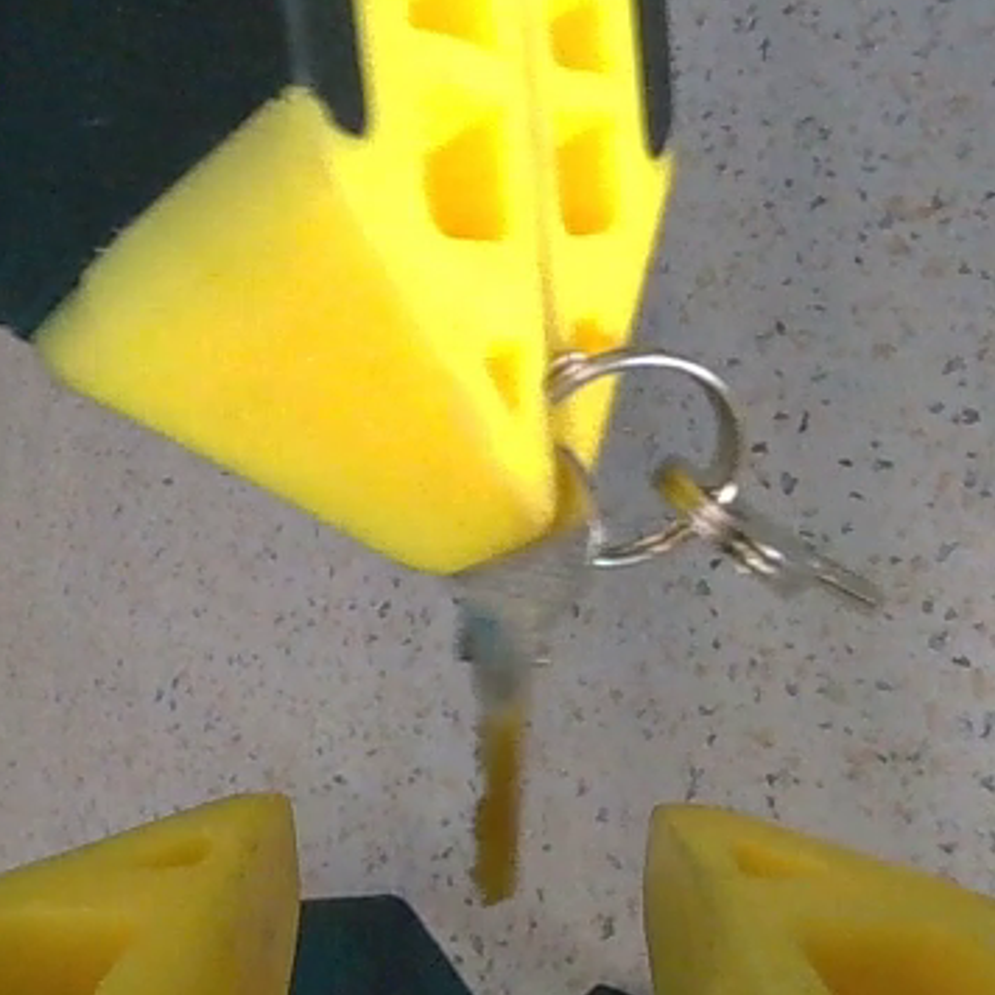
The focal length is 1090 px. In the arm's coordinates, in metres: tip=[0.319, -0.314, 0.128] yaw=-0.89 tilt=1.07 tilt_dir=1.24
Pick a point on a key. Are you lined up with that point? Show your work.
Key: at (512, 596)
Going straight down, the gripper lands at: (983, 870)
Error right in the image ~ 0.011 m (measured in the arm's xy plane; from this camera angle, the point appears left of the landing spot)
Error up in the image ~ 0.020 m
Image right, in the arm's axes = (cos(yaw), sin(yaw)) = (cos(-0.89), sin(-0.89)) = (0.629, -0.777)
Image up, in the arm's axes = (-sin(yaw), cos(yaw)) = (0.777, 0.629)
Move = error right * image right + error up * image up = 0.011 * (0.629, -0.777) + 0.020 * (0.777, 0.629) = (0.022, 0.004) m
New position = tip + move = (0.319, -0.314) + (0.022, 0.004) = (0.341, -0.310) m
Distance to move = sqrt(0.022**2 + 0.004**2) = 0.022 m
Lined up (within 0.02 m)? 0.022 >= 0.02, so no
